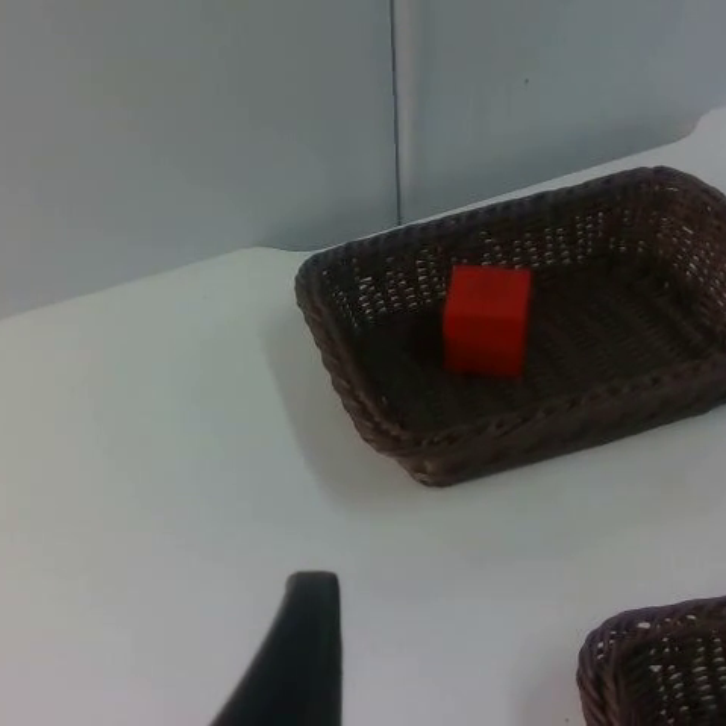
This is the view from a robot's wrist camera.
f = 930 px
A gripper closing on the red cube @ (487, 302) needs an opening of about 48 mm.
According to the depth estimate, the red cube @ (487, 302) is 568 mm from the camera.
